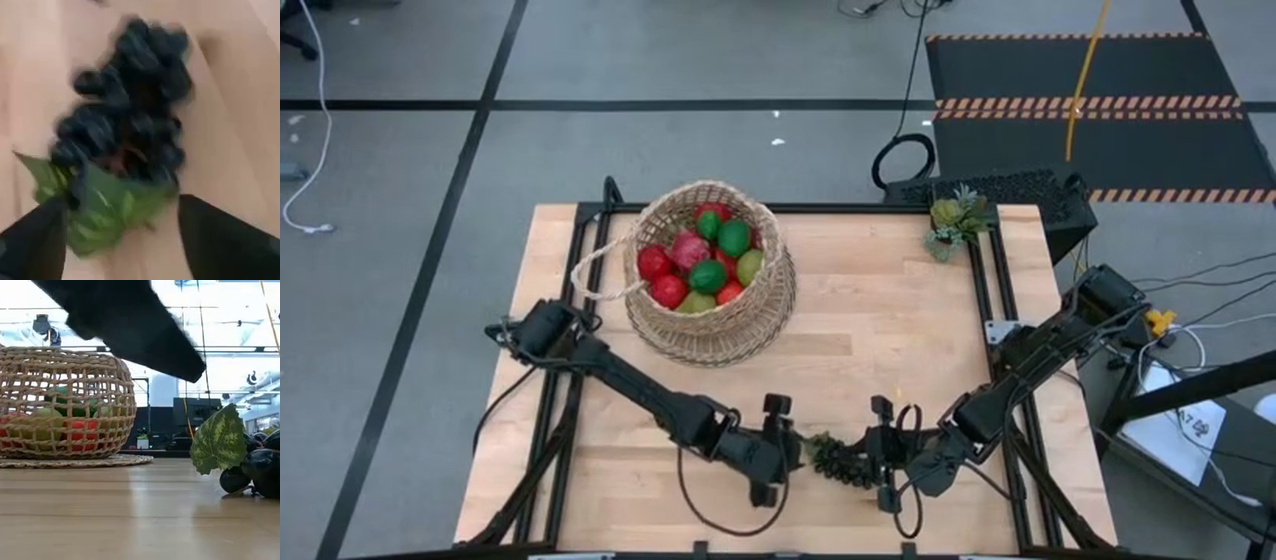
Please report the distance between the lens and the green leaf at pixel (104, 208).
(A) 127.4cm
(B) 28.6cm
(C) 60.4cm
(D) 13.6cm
(D) 13.6cm
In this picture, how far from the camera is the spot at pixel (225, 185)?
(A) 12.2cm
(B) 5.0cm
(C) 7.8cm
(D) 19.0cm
(D) 19.0cm
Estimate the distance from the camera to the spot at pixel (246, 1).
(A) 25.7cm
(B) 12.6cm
(A) 25.7cm
